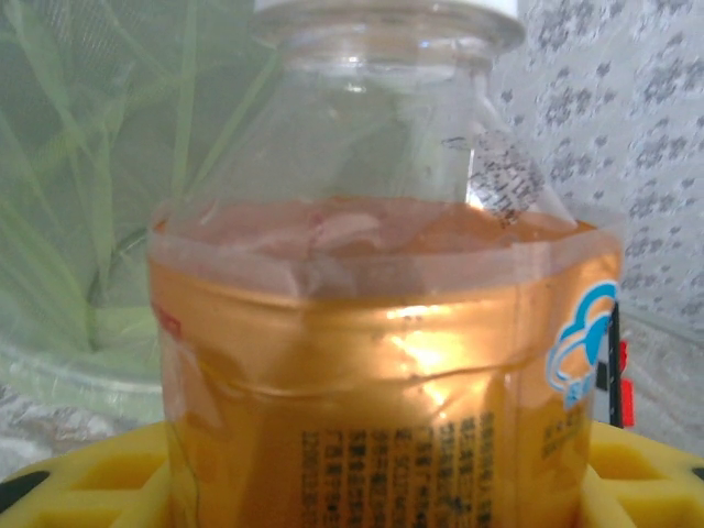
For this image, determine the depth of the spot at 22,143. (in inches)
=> 10 inches
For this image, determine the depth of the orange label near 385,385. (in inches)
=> 2 inches
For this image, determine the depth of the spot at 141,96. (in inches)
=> 13 inches
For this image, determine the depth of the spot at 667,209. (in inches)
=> 20 inches
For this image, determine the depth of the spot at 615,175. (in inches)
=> 19 inches
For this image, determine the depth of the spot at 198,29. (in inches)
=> 12 inches
